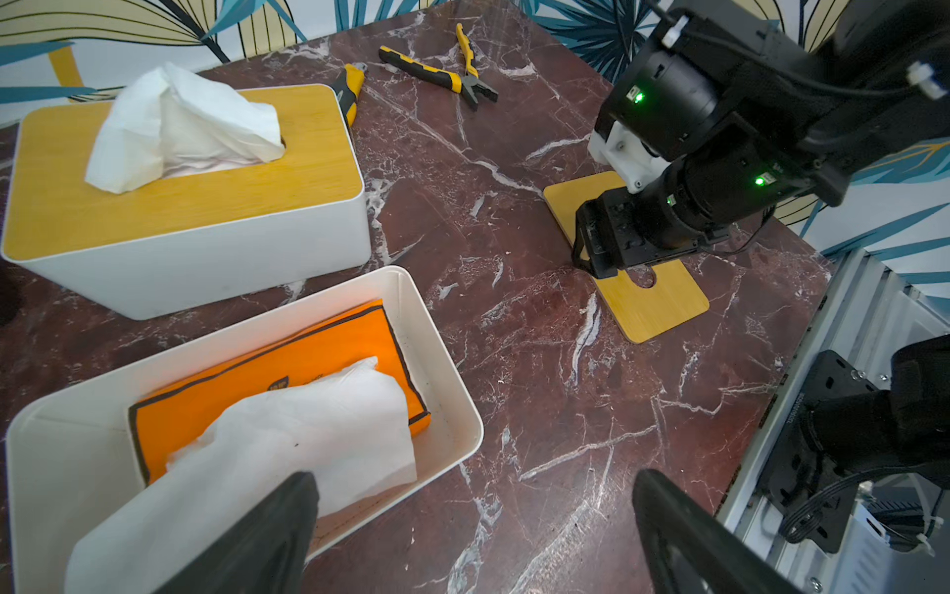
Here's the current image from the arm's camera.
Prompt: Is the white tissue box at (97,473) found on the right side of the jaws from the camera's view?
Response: No.

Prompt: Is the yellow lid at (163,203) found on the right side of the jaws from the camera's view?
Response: No.

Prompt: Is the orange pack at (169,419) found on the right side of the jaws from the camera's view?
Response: No.

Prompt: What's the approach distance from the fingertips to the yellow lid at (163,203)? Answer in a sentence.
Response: The approach-axis offset between the TCP and the yellow lid at (163,203) is 16.5 centimeters.

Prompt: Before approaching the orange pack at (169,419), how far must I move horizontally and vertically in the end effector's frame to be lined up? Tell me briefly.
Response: Move the gripper 17.3 centimeters left and 5.6 centimeters down.

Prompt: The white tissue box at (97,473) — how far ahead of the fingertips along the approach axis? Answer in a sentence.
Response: In the pointing direction, the distance still to close between the jaws and the white tissue box at (97,473) is 6.4 centimeters.

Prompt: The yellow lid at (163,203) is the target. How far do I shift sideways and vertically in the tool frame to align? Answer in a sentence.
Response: It's 21.0 centimeters left and 3.9 centimeters up in the gripper's frame.

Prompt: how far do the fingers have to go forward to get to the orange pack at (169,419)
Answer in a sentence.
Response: The along-axis distance from the fingertips to the orange pack at (169,419) works out to 7.7 centimeters.

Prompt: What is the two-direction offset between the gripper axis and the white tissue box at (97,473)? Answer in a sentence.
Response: It's 21.4 centimeters left and 8.1 centimeters down in the gripper's frame.

